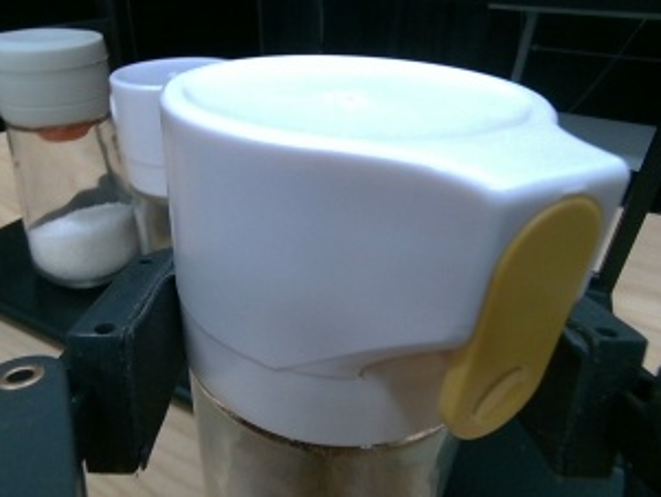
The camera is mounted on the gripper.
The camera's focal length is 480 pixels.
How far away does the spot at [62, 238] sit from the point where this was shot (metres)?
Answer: About 0.251 metres.
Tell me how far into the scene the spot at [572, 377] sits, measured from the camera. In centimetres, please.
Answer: That's 7.2 centimetres.
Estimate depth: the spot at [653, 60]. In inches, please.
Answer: Roughly 61.7 inches from the viewpoint.
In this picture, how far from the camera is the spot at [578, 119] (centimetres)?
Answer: The camera is 165.6 centimetres from the spot at [578, 119].
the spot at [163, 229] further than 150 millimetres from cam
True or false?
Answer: true
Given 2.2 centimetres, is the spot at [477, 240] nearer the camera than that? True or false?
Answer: false
